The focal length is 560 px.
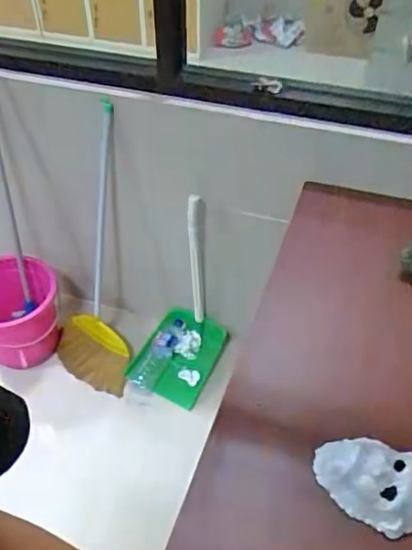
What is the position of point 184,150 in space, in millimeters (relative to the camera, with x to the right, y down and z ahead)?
(-55, -305, 1390)

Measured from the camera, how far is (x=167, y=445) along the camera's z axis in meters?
1.833

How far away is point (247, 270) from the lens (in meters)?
1.679

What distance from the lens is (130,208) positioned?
164.1cm

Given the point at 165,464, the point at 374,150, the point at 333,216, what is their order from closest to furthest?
the point at 374,150 → the point at 333,216 → the point at 165,464

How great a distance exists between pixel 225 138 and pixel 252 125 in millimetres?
71

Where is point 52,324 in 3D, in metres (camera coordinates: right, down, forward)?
(-0.528, 0.171, 1.894)

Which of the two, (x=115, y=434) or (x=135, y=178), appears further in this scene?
(x=115, y=434)

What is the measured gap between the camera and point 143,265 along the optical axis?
5.970 feet

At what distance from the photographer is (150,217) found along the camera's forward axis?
1641mm

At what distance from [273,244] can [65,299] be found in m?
0.877

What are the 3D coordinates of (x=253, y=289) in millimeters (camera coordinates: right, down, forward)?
(147, 45, 1739)

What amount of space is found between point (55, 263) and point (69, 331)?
0.276 metres

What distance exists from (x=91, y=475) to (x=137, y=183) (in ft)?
3.408

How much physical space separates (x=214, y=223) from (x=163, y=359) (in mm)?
541

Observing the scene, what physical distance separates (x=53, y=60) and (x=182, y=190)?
1.707 ft

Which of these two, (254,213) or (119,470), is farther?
(119,470)

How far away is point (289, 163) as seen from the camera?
4.515ft

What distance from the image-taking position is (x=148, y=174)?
1.486 metres

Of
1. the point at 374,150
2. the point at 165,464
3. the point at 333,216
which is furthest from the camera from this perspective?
the point at 165,464

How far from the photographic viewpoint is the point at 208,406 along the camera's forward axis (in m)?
1.801

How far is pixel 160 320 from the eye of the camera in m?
1.971

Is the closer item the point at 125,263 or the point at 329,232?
the point at 329,232
